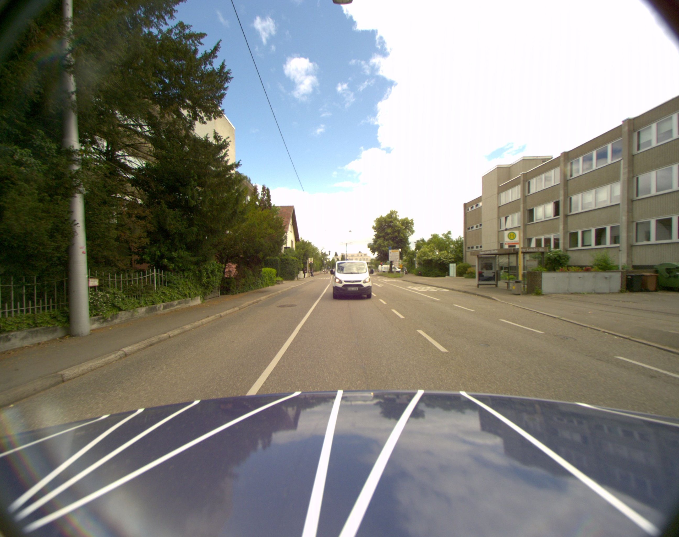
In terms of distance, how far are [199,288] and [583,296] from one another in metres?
16.7

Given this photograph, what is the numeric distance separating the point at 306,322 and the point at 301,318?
589mm

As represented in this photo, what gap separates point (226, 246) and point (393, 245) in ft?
146

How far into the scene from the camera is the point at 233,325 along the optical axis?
7.56 metres

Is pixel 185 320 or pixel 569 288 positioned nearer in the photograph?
pixel 185 320

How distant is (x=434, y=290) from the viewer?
16.3m

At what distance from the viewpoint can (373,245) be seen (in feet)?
180

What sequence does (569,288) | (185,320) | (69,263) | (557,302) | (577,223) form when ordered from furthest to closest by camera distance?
(577,223)
(569,288)
(557,302)
(185,320)
(69,263)

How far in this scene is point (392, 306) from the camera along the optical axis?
9.59m

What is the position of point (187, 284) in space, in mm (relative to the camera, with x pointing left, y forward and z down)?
(6290, 9804, 531)

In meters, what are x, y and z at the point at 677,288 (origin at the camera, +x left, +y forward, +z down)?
(-16.41, 11.61, 0.86)

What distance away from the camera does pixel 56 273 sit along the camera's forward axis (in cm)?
539

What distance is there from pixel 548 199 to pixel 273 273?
28267 millimetres

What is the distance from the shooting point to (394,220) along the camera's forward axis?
172ft

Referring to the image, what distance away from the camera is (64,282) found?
219 inches

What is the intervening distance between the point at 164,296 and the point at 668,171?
3218cm

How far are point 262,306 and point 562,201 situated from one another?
28.0m

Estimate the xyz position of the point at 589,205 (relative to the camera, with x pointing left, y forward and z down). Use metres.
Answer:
(-21.05, 20.18, -5.57)

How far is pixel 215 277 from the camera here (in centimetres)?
1116

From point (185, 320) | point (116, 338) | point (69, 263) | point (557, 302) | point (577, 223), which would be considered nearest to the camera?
point (69, 263)

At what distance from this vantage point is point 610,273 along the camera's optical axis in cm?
1189

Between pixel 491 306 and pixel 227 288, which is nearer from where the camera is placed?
pixel 491 306

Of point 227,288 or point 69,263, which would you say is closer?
point 69,263
